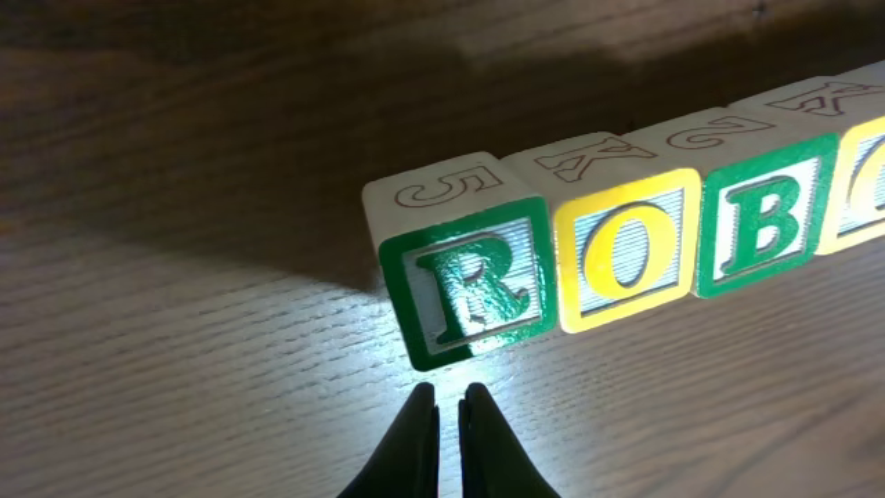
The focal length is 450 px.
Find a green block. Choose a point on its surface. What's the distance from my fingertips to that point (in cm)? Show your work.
Where the fingertips would meet: at (441, 408), depth ≈ 9.5 cm
Green block: at (468, 267), depth ≈ 8.0 cm
Forward = object depth − fingertip depth = 8.0 − 9.5 = -1.5 cm
Right of the fingertips ≈ 0.5 cm
Down from the fingertips ≈ -3.0 cm
Total distance = √(forward² + right² + down²) = √((-1.5)² + 0.5² + (-3.0)²) = 3.4 cm
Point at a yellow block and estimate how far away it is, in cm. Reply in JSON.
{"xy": [600, 299], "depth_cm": 9.2}
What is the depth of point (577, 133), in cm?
10.8
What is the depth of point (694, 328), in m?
0.148
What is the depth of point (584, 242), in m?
0.084
